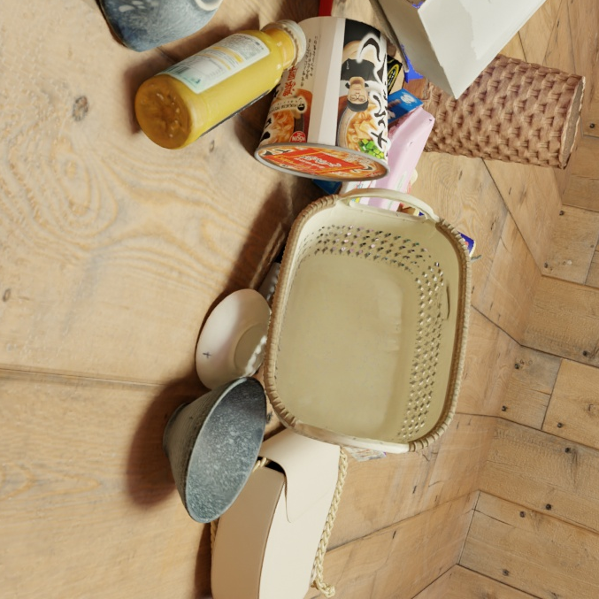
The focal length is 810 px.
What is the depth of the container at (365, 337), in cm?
79.3
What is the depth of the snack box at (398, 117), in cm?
90.2
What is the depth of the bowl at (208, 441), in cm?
74.2
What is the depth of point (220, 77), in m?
0.603
